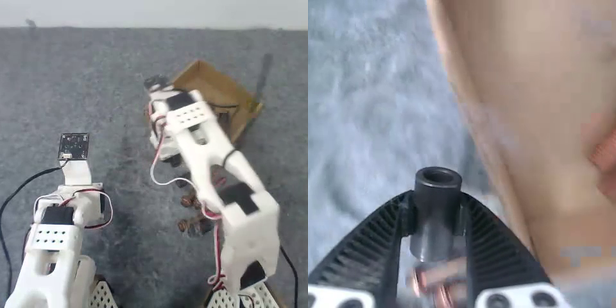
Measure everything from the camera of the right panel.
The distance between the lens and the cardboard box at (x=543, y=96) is 0.14 m.
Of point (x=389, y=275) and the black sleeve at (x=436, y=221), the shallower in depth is point (x=389, y=275).
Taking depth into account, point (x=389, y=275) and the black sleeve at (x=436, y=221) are 0.03 m apart.
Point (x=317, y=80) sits 0.13 m from the camera.
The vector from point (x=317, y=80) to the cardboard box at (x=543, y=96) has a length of 0.10 m.
